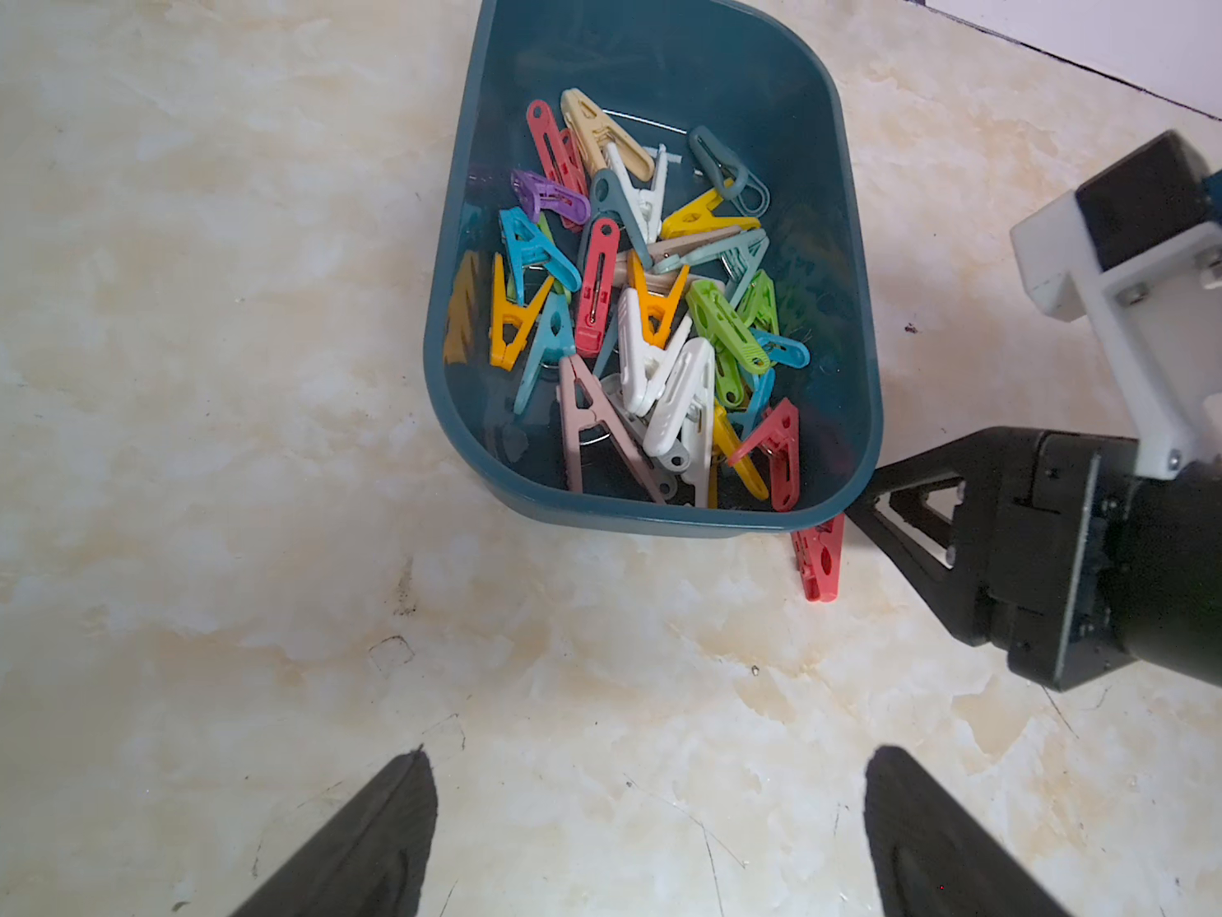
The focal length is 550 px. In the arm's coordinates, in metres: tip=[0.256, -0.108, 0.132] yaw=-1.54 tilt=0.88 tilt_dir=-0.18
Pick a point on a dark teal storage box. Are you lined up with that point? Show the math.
Dark teal storage box: at (682, 63)
Going straight down, the gripper lands at: (559, 753)
Gap right in the image ~ 0.044 m
Gap up in the image ~ 0.302 m
Image right, in the arm's axes = (cos(yaw), sin(yaw)) = (cos(-1.54), sin(-1.54)) = (0.031, -1.000)
Image up, in the arm's axes = (-sin(yaw), cos(yaw)) = (1.000, 0.031)
Move = gap right * image right + gap up * image up = 0.044 * (0.031, -1.000) + 0.302 * (1.000, 0.031) = (0.303, -0.035) m
New position = tip + move = (0.256, -0.108) + (0.303, -0.035) = (0.559, -0.143) m
Distance to move = sqrt(0.303**2 + (-0.035)**2) = 0.305 m
Lined up (within 0.02 m)? 0.305 >= 0.02, so no
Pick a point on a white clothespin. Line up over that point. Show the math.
White clothespin: at (644, 361)
Going straight down, the gripper lands at: (559, 753)
Gap right in the image ~ 0.023 m
Gap up in the image ~ 0.134 m
Image right, in the arm's axes = (cos(yaw), sin(yaw)) = (cos(-1.54), sin(-1.54)) = (0.031, -1.000)
Image up, in the arm's axes = (-sin(yaw), cos(yaw)) = (1.000, 0.031)
Move = gap right * image right + gap up * image up = 0.023 * (0.031, -1.000) + 0.134 * (1.000, 0.031) = (0.135, -0.019) m
New position = tip + move = (0.256, -0.108) + (0.135, -0.019) = (0.391, -0.127) m
Distance to move = sqrt(0.135**2 + (-0.019)**2) = 0.136 m
Lined up to begin with (within 0.02 m)? 0.136 >= 0.02, so no
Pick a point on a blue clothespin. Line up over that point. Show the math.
Blue clothespin: at (529, 249)
Going straight down, the gripper lands at: (559, 753)
Gap right in the image ~ -0.024 m
Gap up in the image ~ 0.185 m
Image right, in the arm's axes = (cos(yaw), sin(yaw)) = (cos(-1.54), sin(-1.54)) = (0.031, -1.000)
Image up, in the arm's axes = (-sin(yaw), cos(yaw)) = (1.000, 0.031)
Move = gap right * image right + gap up * image up = -0.024 * (0.031, -1.000) + 0.185 * (1.000, 0.031) = (0.184, 0.030) m
New position = tip + move = (0.256, -0.108) + (0.184, 0.030) = (0.440, -0.078) m
Distance to move = sqrt(0.184**2 + 0.030**2) = 0.186 m
Lined up to begin with (within 0.02 m)? 0.186 >= 0.02, so no
